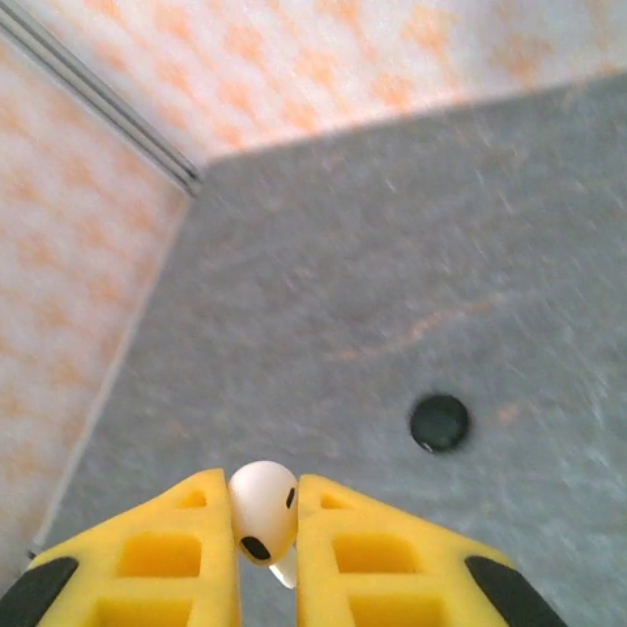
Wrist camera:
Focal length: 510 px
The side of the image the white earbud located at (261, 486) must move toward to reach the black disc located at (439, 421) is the right.
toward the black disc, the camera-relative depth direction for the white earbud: farther
